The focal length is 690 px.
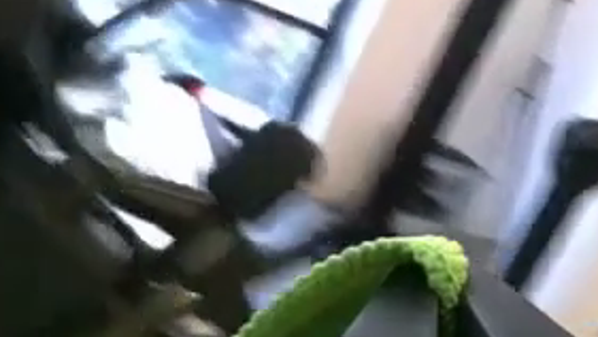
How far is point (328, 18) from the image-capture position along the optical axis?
3200 mm

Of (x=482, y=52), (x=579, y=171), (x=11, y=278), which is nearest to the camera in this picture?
(x=11, y=278)

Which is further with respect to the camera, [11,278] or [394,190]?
[394,190]

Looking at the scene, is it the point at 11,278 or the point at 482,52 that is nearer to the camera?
the point at 11,278

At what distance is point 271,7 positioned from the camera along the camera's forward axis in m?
3.216

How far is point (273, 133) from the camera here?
240mm

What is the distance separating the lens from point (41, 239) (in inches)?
9.26

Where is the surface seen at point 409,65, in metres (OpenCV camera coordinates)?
(0.509, -0.470, 3.105)

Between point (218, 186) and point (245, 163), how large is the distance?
0.49 inches

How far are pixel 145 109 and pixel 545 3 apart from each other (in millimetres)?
2605

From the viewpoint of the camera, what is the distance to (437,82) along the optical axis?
660mm

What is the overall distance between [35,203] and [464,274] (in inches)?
7.05

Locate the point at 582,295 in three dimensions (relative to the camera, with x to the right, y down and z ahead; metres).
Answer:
(1.308, 0.586, 3.042)

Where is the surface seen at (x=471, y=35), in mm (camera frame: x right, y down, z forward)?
(165, -127, 643)

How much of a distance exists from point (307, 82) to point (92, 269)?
3162 mm

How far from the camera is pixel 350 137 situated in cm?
322.8

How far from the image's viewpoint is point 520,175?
3465mm

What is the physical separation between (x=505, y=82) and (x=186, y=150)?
103.20 inches

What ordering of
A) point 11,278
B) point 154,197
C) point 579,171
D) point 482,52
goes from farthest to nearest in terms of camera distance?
point 154,197 → point 579,171 → point 482,52 → point 11,278

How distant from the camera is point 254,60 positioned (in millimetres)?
3328

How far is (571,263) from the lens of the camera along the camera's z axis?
298.7 centimetres
